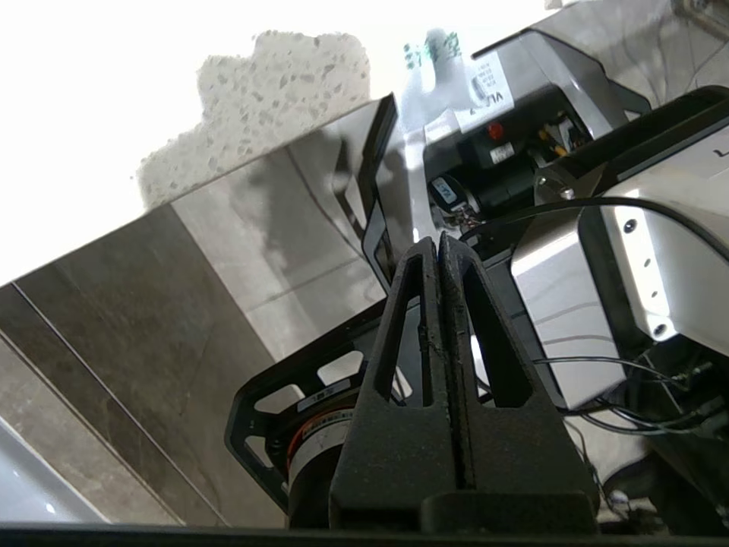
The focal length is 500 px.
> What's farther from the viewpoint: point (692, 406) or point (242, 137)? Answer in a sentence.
Between point (692, 406) and point (242, 137), the object deeper in the scene is point (692, 406).
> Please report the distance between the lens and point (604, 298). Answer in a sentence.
The camera is separated from point (604, 298) by 34.8 centimetres.
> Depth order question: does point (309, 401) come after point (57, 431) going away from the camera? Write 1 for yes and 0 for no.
0
